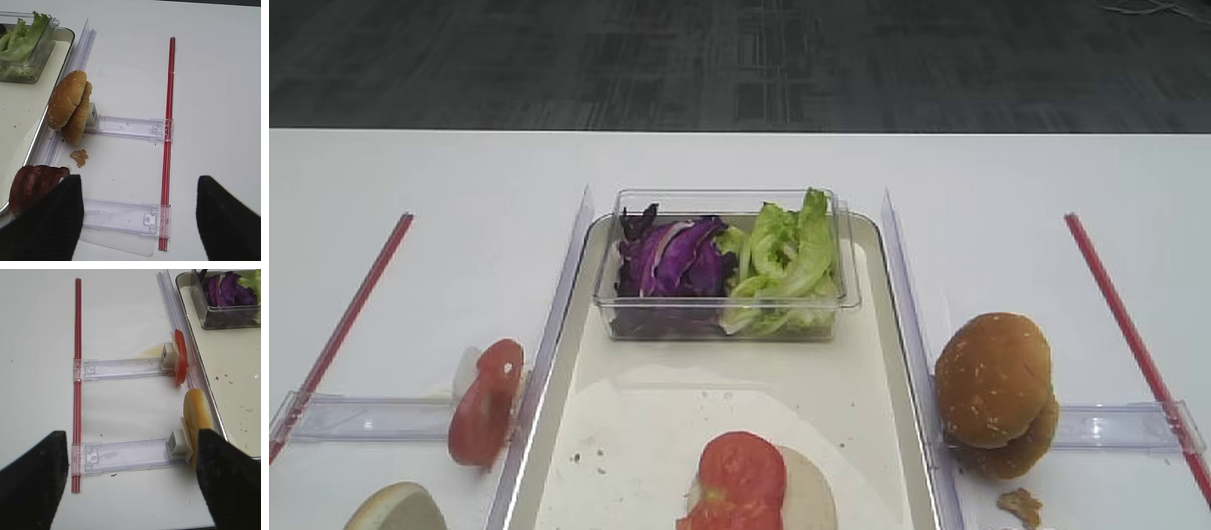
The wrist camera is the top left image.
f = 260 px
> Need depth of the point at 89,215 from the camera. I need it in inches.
The distance between the lens and the point at 89,215 is 13.1 in.
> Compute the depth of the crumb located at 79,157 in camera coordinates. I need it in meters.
The range from the camera to the crumb located at 79,157 is 0.377 m.
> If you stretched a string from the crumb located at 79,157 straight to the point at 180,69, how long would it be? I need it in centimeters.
The actual distance between the crumb located at 79,157 and the point at 180,69 is close to 24.0 cm.
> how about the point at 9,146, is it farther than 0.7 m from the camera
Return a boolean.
False
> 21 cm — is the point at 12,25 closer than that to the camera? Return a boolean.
False
